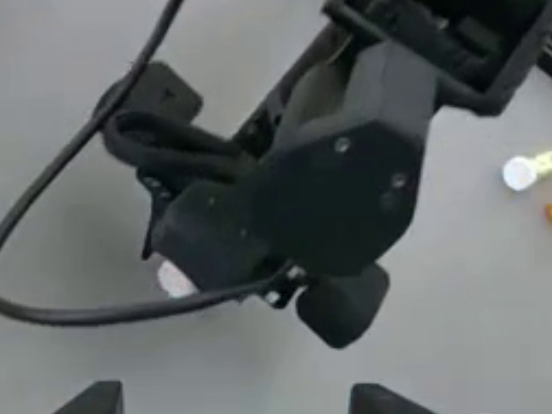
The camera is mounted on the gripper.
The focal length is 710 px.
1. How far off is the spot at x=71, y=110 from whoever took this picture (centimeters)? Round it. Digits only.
47
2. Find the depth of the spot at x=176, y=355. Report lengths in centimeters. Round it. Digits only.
43
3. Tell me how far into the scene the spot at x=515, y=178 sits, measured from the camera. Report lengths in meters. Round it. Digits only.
0.63
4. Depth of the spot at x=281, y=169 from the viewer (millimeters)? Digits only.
260
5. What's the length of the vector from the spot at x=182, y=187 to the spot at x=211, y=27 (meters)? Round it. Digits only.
0.22
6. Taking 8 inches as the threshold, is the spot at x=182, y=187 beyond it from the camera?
yes
